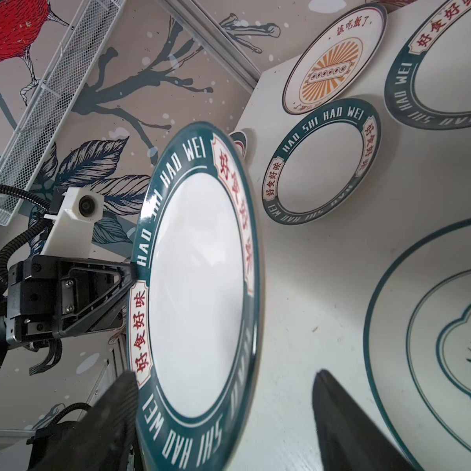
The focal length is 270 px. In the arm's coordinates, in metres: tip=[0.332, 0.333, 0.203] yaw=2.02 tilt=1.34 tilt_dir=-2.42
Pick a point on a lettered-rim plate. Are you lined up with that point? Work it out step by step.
Lettered-rim plate: pixel (183, 442)
Spot straight below the gripper: (237, 386)
Gap right in the picture ~ -0.059 m
Gap up in the picture ~ -0.010 m
Picture right, in the arm's axes = (cos(yaw), sin(yaw)) = (cos(2.02), sin(2.02)) = (-0.434, 0.901)
Picture up, in the arm's axes = (-sin(yaw), cos(yaw)) = (-0.901, -0.434)
Move = gap right * picture right + gap up * picture up = -0.059 * (-0.434, 0.901) + (-0.010) * (-0.901, -0.434) = (0.035, -0.049) m
New position = tip + move = (0.332, 0.333) + (0.035, -0.049) = (0.367, 0.284) m
Distance to move = sqrt(0.035**2 + (-0.049)**2) = 0.060 m
Lined up (within 0.02 m)? 0.060 >= 0.02, so no
